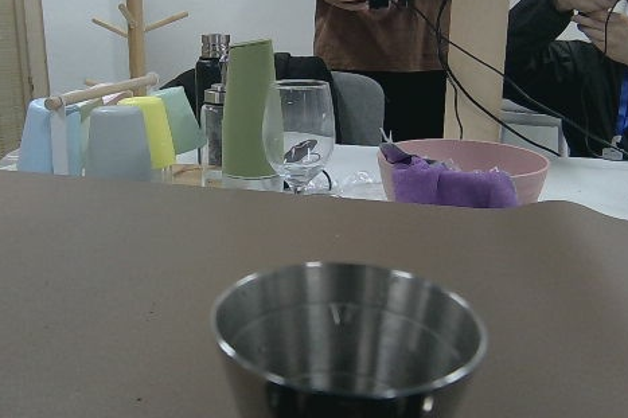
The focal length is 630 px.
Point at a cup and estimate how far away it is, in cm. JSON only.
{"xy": [350, 360], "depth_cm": 13.5}
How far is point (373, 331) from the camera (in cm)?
13.2
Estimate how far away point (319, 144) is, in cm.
63.0
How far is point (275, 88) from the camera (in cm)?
62.5
